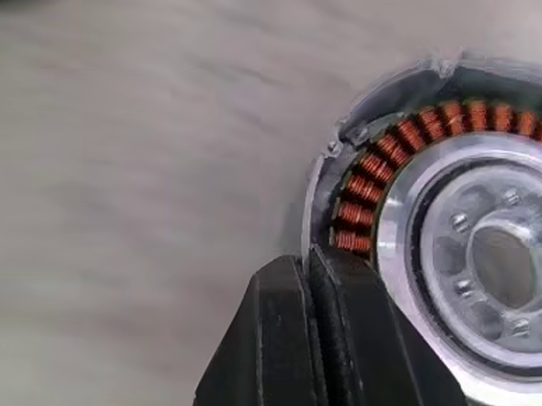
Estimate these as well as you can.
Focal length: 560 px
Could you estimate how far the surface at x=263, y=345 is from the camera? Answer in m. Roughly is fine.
0.07 m
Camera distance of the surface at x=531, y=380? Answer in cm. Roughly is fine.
11 cm
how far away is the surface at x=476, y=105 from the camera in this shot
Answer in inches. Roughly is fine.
5 in
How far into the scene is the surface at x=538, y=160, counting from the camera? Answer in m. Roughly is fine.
0.13 m
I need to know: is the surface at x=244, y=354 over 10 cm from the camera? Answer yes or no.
No
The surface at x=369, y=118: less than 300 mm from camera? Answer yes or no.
Yes
